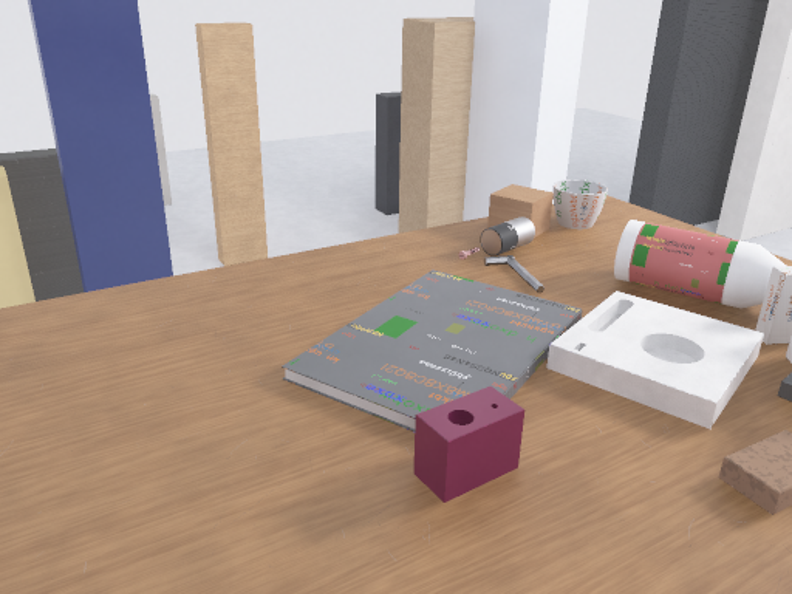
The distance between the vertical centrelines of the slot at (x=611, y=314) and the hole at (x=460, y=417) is 9.6 in.
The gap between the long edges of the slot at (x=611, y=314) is 0.6 in.
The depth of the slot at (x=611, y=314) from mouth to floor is 0.6 in.
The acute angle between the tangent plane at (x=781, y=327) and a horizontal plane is 90 deg.
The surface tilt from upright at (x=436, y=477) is 0 deg.
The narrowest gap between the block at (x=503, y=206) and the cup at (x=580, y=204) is 0.4 in.
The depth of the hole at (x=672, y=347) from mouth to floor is 0.6 in.
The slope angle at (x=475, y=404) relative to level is 1 deg.
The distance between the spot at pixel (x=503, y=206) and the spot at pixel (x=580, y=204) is 3.9 in.
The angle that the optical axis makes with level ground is 25 deg.
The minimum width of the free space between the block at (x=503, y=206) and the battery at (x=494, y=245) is 0.3 in.
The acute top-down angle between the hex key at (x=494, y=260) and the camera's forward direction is 15 deg.
